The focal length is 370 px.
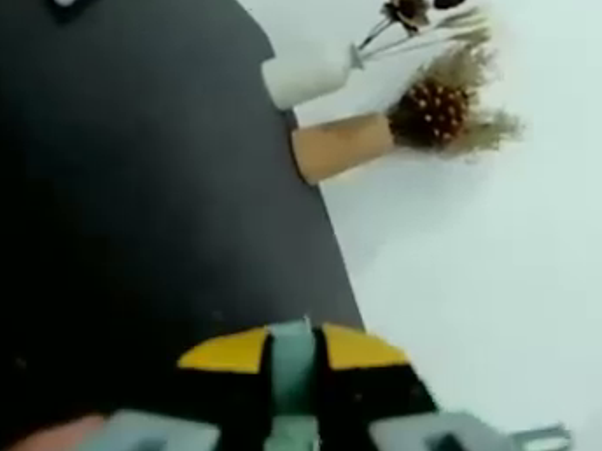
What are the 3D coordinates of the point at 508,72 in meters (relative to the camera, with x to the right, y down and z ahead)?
(0.396, -0.269, 0.571)

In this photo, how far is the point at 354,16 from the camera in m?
0.595

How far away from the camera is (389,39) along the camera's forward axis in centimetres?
59.3

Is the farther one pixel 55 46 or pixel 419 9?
pixel 419 9

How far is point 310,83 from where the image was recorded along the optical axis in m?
0.472

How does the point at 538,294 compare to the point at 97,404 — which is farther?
the point at 538,294

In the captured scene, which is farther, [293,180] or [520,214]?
[520,214]

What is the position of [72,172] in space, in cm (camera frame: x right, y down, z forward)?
(-8.1, -1.6, 11.2)

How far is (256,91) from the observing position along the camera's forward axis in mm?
416

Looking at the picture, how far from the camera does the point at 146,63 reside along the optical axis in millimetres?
177

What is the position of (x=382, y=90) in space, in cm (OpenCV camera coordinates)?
(14.8, -23.9, 61.9)

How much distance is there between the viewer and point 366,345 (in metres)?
0.104

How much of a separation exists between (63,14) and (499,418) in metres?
1.047

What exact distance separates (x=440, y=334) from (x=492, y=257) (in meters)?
0.189

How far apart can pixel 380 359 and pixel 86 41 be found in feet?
0.545

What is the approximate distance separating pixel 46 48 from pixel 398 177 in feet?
2.011

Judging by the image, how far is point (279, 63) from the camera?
0.473 m

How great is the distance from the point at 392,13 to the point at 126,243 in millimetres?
396

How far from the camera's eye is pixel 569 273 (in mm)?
637

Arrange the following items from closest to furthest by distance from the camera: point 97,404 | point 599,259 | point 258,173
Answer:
point 97,404
point 258,173
point 599,259

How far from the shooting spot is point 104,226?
4.88 inches

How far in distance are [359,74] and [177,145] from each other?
512 mm

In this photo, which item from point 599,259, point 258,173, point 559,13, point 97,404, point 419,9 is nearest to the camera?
point 97,404
